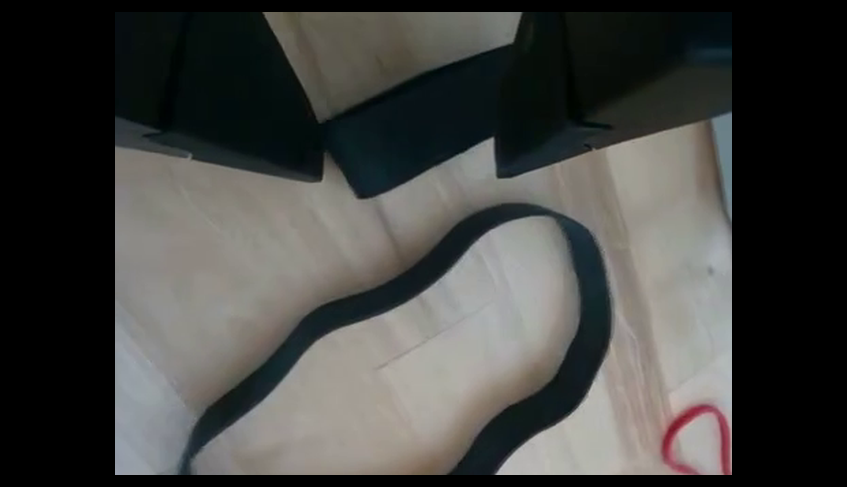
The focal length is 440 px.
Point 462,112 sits 11.1 centimeters from the camera.
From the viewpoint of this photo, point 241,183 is 10.6 centimeters away.
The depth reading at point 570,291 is 14.1 centimeters.
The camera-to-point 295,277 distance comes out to 11.5 centimeters.
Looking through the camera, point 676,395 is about 17.1 centimeters away.
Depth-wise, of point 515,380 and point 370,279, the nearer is point 370,279.
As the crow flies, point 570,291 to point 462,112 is 6.8 centimeters.
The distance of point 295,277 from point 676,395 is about 15.4 centimeters.
